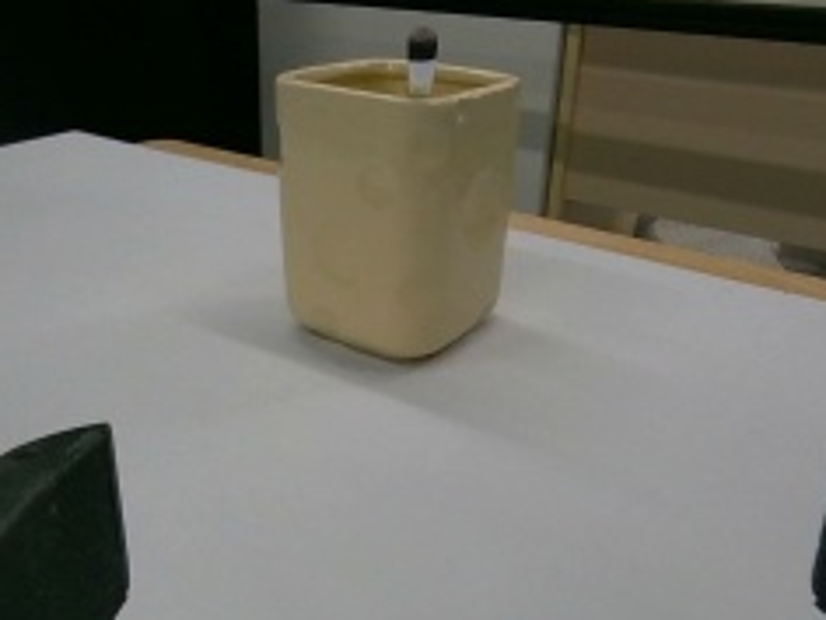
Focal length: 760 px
> Teleop here, how wide is the cup so I can set the jaws, in cm? A rough figure will do. Number only.
10
